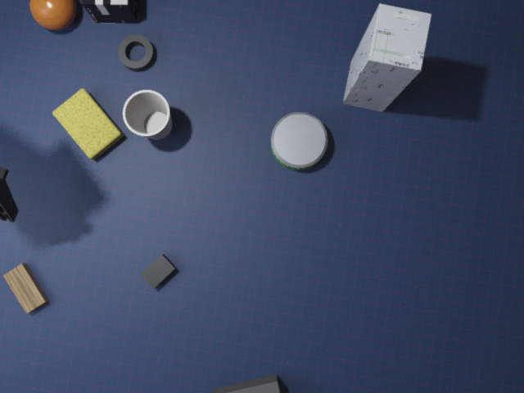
The distance from the can at pixel (299,141) to the cup at pixel (147,115) is 23.9 centimetres.
The scene depth at the sponge at pixel (88,124) is 84.6 centimetres.
The can at pixel (299,141) has a depth from the camera of 83.6 centimetres.
In camera coordinates, the cup at pixel (147,115) has a depth of 86.9 centimetres.
